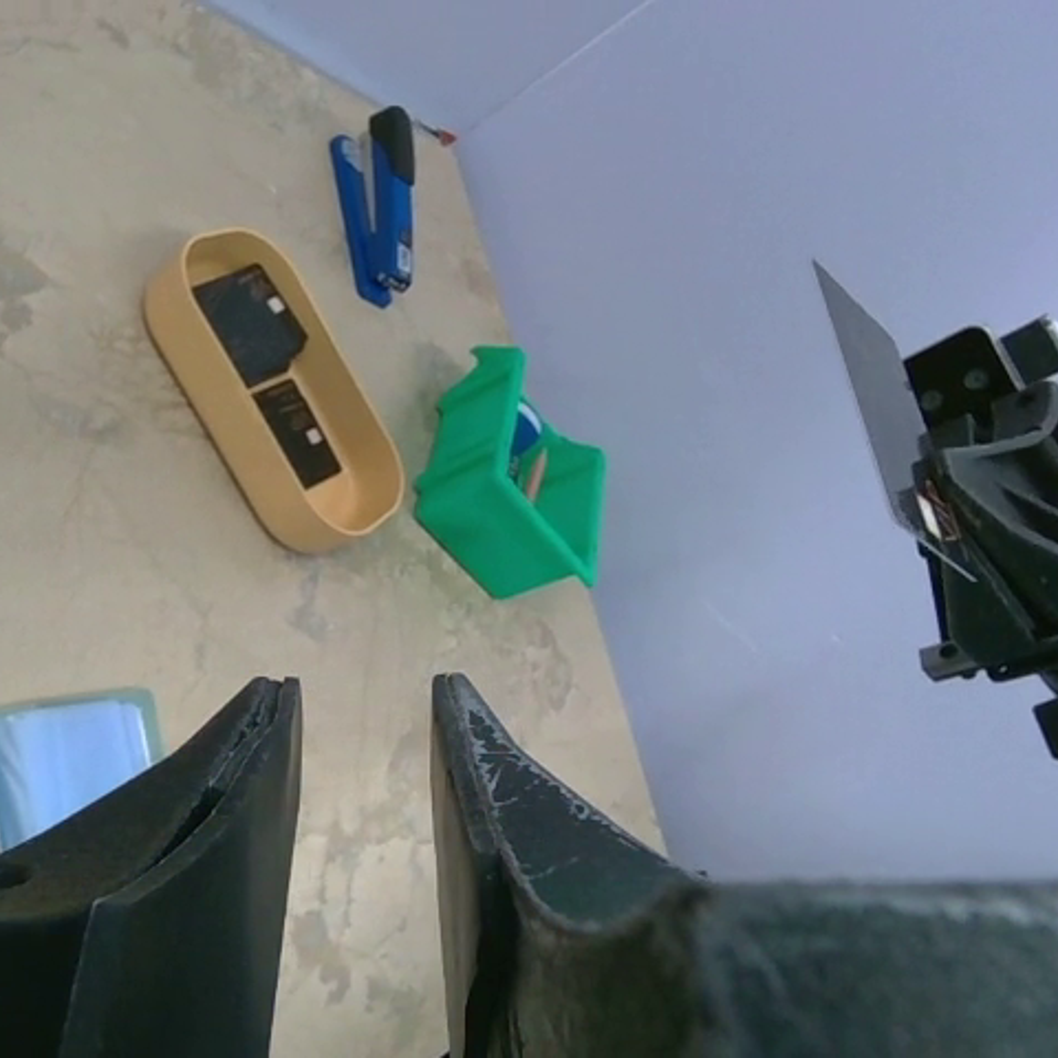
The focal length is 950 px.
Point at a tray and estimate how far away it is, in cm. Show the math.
Location: (192, 362)
Endpoints: (187, 240), (354, 538)
Size in pixels = sqrt((354 - 187)^2 + (538 - 240)^2) = 342 px
True size: about 19.4 cm
Depth = focal length * true size / size in pixels = 950 * 19.4 / 342 = 53.9 cm
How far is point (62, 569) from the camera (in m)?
0.431
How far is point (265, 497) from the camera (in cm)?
52.2
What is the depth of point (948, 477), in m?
0.258
